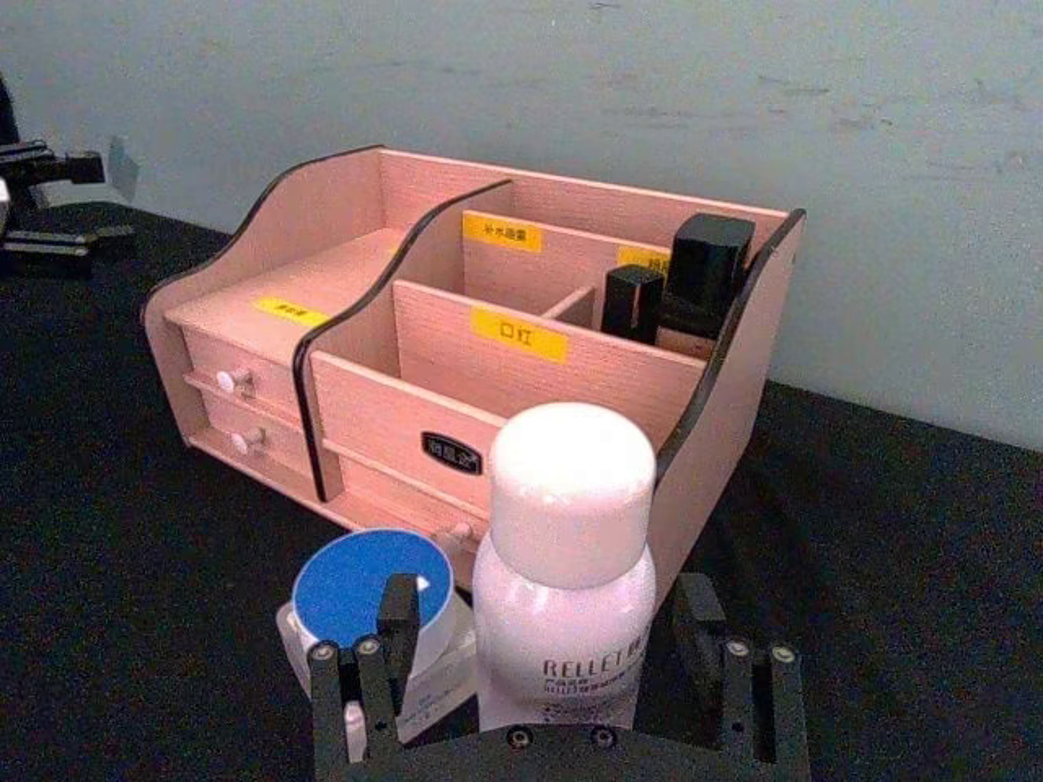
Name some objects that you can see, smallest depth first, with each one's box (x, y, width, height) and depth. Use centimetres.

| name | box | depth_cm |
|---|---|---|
| cosmetic jar with blue lid | [292, 529, 163, 147] | 21.2 |
| pink wooden desk organizer | [142, 147, 663, 454] | 31.0 |

